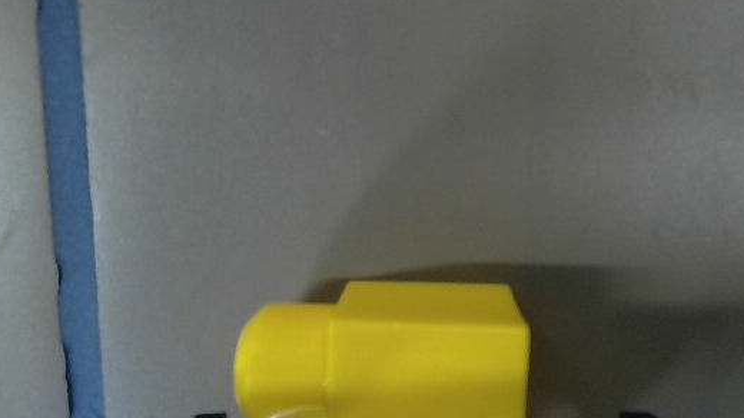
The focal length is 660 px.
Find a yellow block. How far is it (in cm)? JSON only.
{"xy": [407, 371], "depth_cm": 12.4}
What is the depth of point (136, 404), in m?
0.17
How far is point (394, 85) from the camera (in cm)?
15.4
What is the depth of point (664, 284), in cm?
15.4
